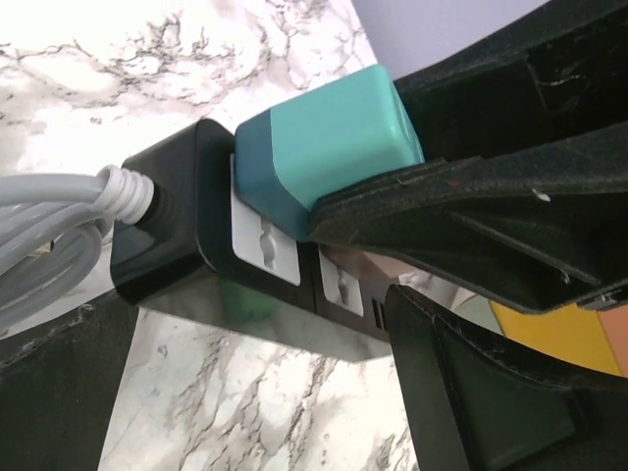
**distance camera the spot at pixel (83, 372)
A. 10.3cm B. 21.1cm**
A

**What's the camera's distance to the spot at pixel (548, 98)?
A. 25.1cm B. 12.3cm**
B

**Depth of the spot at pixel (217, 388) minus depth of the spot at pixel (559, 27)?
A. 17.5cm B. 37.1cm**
A

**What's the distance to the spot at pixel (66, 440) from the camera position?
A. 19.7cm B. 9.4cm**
B

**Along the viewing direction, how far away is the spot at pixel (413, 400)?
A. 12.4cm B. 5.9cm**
A

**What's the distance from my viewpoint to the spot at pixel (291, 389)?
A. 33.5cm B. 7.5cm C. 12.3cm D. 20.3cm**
A

